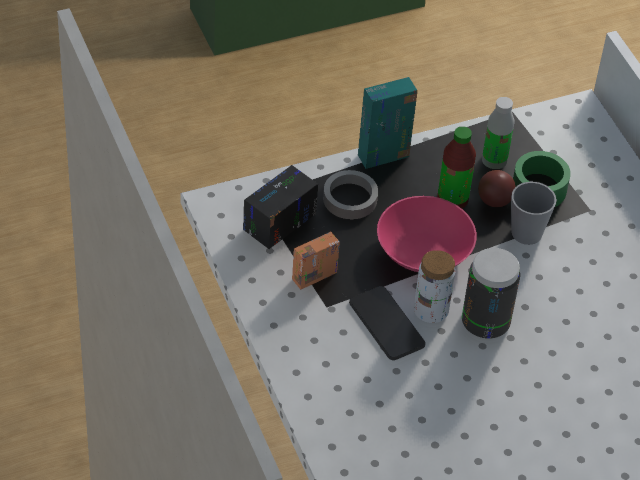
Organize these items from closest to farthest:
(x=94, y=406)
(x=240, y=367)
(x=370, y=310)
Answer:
(x=370, y=310) → (x=94, y=406) → (x=240, y=367)

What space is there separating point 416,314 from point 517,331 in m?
0.174

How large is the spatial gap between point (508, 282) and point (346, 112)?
71.82 inches

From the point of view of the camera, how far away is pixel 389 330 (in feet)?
10.481

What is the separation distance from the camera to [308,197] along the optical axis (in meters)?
3.312

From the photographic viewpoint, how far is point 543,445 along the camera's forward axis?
3.065 meters

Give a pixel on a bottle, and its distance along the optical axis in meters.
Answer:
[457, 168], 3.312 meters

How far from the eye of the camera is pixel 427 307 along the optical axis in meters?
3.185

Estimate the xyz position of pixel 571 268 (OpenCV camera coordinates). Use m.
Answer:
(0.440, 0.050, 3.317)

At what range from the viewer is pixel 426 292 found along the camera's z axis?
10.364 ft

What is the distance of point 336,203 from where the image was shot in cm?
335.7

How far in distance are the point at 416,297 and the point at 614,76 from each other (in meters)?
0.659

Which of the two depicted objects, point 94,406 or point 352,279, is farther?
point 94,406

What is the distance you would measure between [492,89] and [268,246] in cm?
177.4

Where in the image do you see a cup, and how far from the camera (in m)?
(531, 211), 3.363 m

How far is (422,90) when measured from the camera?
4930mm

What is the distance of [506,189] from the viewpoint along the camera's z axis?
11.017ft

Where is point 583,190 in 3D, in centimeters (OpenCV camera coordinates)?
(47.9, -9.0, 344.2)
